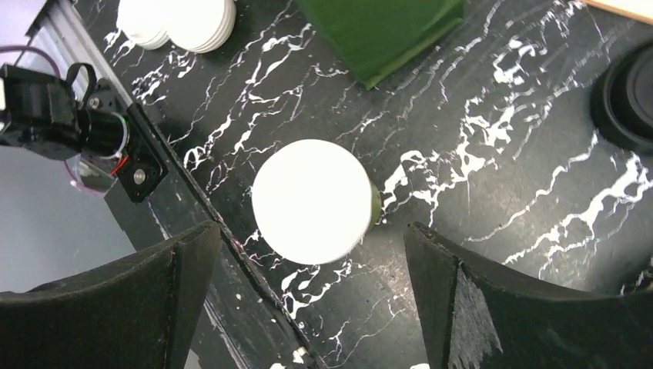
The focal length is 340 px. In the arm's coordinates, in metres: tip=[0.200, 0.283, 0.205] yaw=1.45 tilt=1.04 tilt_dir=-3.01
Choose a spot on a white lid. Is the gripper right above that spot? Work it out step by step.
White lid: at (311, 188)
Going straight down, the gripper lands at: (361, 227)
Offset right in the image ≈ -0.032 m
Offset up in the image ≈ 0.026 m
Image right, in the arm's axes = (cos(yaw), sin(yaw)) = (cos(1.45), sin(1.45)) = (0.121, 0.993)
Image up, in the arm's axes = (-sin(yaw), cos(yaw)) = (-0.993, 0.121)
Move = offset right × image right + offset up × image up = -0.032 × (0.121, 0.993) + 0.026 × (-0.993, 0.121) = (-0.030, -0.029) m
Goal = tip + move = (0.200, 0.283) + (-0.030, -0.029) = (0.170, 0.254) m
Length of the move = √((-0.030)² + (-0.029)²) = 0.042 m
Lined up (within 0.02 m)? 0.042 ≥ 0.02, so no
